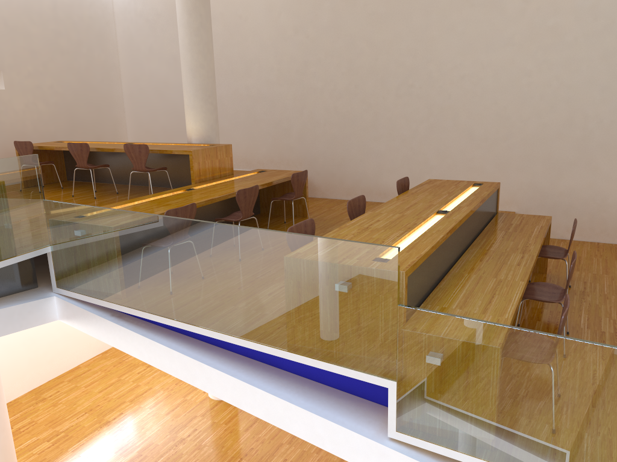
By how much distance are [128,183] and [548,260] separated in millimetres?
5610

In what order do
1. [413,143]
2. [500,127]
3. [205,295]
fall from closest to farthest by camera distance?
[205,295] → [500,127] → [413,143]

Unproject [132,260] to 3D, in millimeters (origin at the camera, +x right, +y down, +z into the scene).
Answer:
(-1302, 221, 3962)

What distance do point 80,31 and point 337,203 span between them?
5.17 m

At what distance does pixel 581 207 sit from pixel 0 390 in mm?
7243

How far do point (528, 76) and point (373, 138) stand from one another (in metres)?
2.17

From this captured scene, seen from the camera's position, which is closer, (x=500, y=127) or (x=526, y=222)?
(x=526, y=222)

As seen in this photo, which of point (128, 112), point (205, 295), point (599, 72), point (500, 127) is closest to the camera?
point (205, 295)

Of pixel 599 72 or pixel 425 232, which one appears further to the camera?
pixel 599 72

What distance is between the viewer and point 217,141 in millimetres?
7101

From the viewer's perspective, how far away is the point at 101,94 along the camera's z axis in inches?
365

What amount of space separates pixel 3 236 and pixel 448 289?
3346 millimetres

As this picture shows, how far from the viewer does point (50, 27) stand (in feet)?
27.3

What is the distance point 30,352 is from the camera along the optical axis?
8.53 meters

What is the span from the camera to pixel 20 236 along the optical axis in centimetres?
426

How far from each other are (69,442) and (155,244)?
4951 mm

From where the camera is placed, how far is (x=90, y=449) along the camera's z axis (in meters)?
7.09

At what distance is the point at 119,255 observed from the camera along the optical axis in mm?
4038

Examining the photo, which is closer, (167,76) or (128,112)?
(167,76)

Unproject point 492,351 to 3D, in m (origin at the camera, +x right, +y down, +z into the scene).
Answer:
(0.90, 0.59, 2.61)

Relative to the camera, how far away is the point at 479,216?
15.7 ft

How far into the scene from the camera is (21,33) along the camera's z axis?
312 inches

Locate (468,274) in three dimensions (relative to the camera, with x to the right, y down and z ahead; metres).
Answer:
(1.13, 0.30, 3.78)
